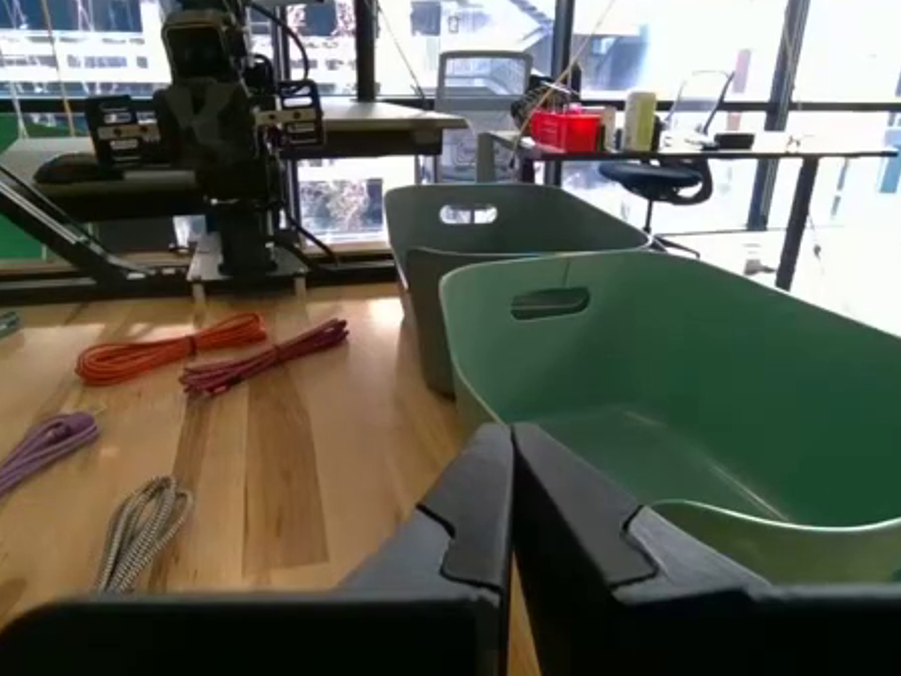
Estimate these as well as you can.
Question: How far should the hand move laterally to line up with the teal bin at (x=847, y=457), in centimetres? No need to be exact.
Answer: 19 centimetres right, approximately.

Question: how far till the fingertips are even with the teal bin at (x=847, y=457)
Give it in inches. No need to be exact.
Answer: Around 8 inches forward.

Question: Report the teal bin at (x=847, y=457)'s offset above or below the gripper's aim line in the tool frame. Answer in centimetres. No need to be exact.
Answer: It's 12 centimetres down in the gripper's frame.

